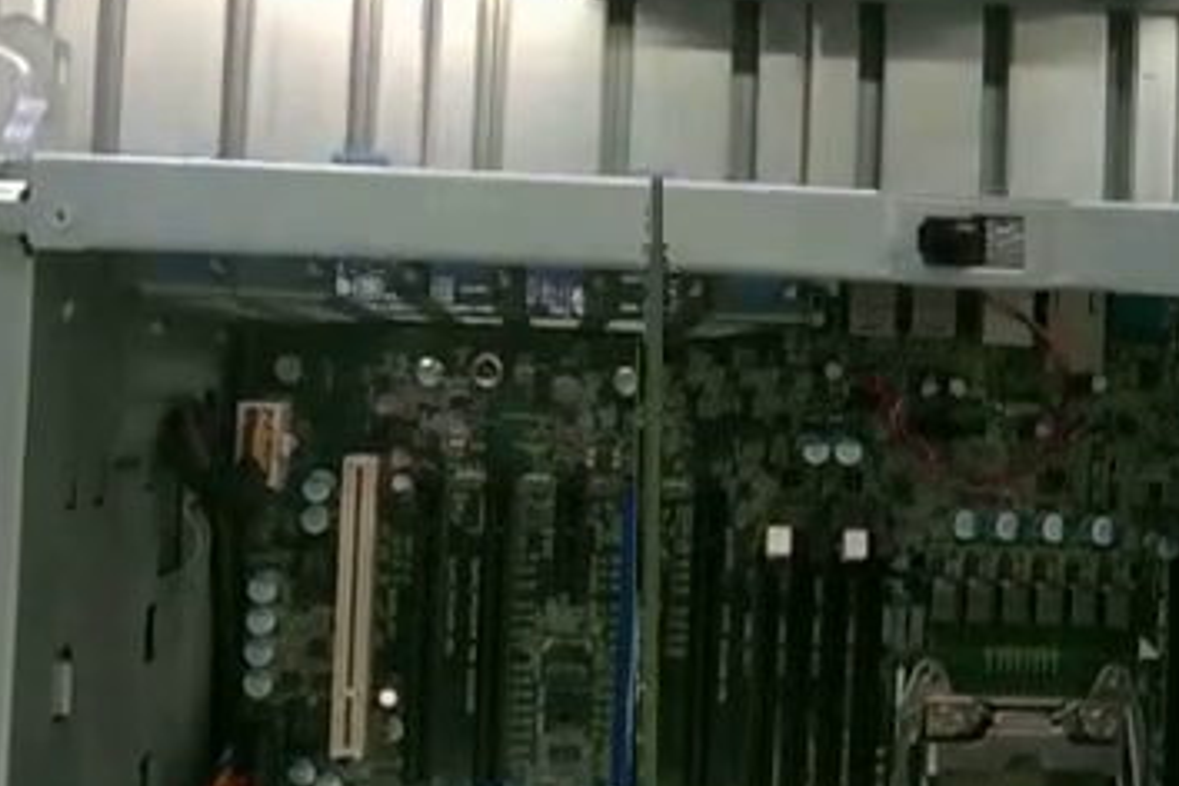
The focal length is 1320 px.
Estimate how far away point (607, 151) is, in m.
0.409
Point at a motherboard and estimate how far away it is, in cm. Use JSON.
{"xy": [927, 501], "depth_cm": 39.0}
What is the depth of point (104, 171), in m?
0.238
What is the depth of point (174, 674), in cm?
34.6
